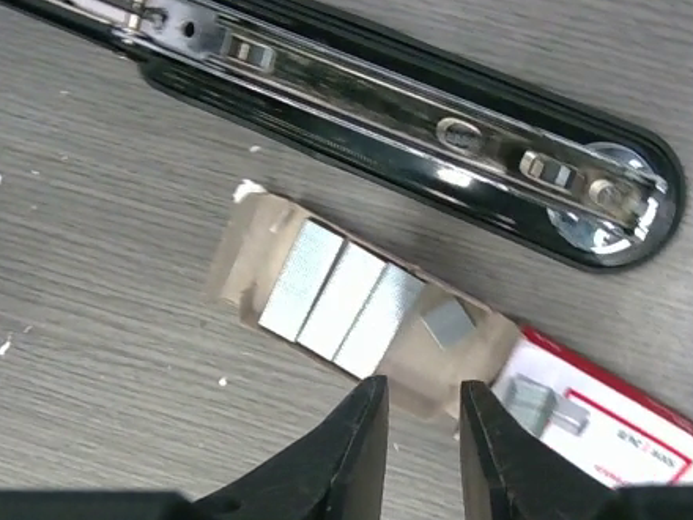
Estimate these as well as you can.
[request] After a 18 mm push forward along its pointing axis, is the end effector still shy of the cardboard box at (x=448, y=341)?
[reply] Yes.
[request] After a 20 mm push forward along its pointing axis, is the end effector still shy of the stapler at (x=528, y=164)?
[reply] Yes.
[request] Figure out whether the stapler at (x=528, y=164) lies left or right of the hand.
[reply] From what I can see, right.
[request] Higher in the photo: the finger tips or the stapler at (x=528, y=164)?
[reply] In the photo, the stapler at (x=528, y=164) appears higher than the finger tips.
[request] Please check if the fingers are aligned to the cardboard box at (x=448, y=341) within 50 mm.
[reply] Yes.
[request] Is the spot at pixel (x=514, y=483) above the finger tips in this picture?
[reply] No.
